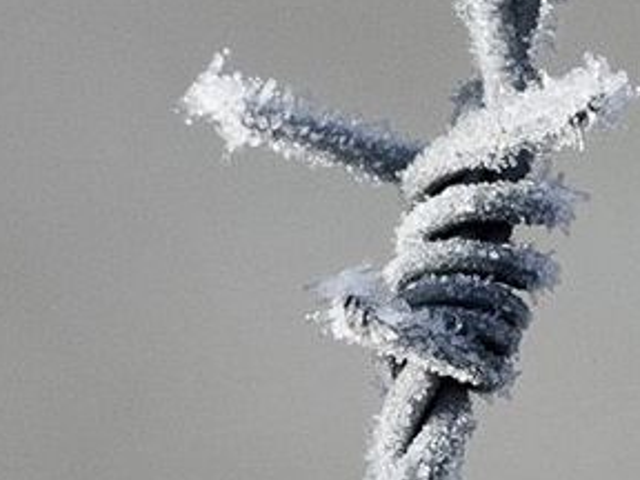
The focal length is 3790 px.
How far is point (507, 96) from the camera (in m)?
0.265
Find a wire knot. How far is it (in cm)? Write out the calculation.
Position in the image: (476, 234)
Edge pixels: (396, 361), (587, 58)
Apparent size = sqrt((587 - 396)^2 + (361 - 58)^2) = 358 px
Real size ≈ 2.5 cm
Depth = focal length * real size / apparent size = 3790 * 2.5 / 358 = 26.5 cm
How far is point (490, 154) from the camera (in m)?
0.262
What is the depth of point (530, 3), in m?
0.267
